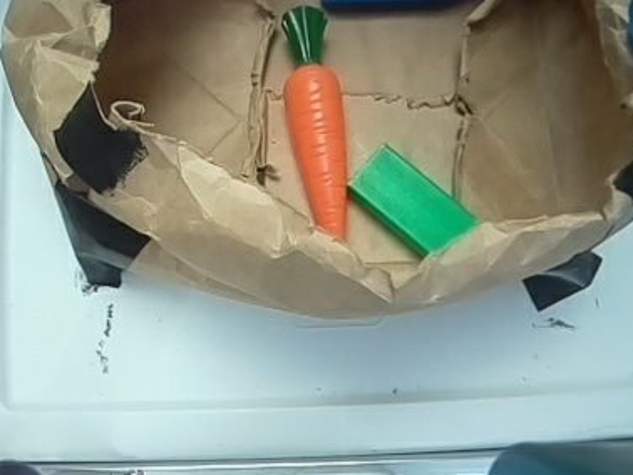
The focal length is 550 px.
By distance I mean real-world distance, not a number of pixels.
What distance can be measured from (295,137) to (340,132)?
2.3cm

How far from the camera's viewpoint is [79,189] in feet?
0.615

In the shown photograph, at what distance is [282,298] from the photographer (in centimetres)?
19.1

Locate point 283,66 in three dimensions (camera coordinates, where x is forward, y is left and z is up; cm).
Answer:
(30.8, 1.7, 9.3)

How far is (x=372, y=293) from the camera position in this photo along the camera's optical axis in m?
0.181

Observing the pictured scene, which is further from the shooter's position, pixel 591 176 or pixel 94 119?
pixel 591 176

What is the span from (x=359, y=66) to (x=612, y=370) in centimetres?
20.9

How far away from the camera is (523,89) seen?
0.315m

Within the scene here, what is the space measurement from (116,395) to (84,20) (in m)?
0.176

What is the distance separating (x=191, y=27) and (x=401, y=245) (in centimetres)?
16.5

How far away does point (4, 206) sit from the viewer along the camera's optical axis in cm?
28.7

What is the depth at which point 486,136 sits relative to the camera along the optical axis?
12.13 inches

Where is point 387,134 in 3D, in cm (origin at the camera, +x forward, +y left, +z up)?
(30.5, -3.8, 5.5)

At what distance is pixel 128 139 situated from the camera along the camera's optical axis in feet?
0.582

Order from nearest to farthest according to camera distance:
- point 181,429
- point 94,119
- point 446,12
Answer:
point 94,119
point 181,429
point 446,12

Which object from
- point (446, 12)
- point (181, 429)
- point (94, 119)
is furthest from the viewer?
point (446, 12)

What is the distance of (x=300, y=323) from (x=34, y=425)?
0.149 meters

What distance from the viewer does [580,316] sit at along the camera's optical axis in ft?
0.964

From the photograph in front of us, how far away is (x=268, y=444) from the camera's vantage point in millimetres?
271

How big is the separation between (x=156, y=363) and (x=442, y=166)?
7.19 inches

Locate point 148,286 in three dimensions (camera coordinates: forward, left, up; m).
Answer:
(0.283, 0.088, -0.025)

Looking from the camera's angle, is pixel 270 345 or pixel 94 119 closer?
pixel 94 119

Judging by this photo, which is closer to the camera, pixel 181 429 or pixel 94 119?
pixel 94 119
